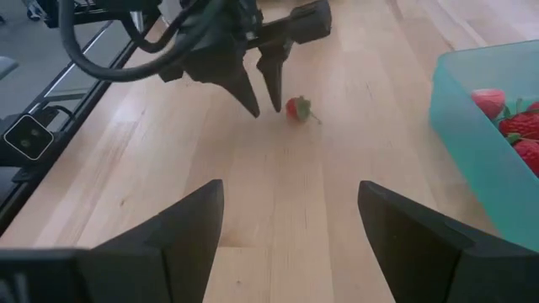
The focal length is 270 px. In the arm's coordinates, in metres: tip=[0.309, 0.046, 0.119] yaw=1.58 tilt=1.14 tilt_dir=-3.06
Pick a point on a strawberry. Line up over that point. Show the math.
Strawberry: at (296, 107)
Going straight down, the gripper lands at: (311, 296)
Gap right in the picture ~ 0.004 m
Gap up in the picture ~ 0.198 m
Picture right, in the arm's axes = (cos(yaw), sin(yaw)) = (cos(1.58), sin(1.58)) = (-0.009, 1.000)
Picture up, in the arm's axes = (-sin(yaw), cos(yaw)) = (-1.000, -0.009)
Move = gap right * picture right + gap up * picture up = 0.004 * (-0.009, 1.000) + 0.198 * (-1.000, -0.009) = (-0.198, 0.002) m
New position = tip + move = (0.309, 0.046) + (-0.198, 0.002) = (0.111, 0.048) m
Distance to move = sqrt((-0.198)**2 + 0.002**2) = 0.198 m
Lined up before the move (within 0.02 m)? 0.198 >= 0.02, so no
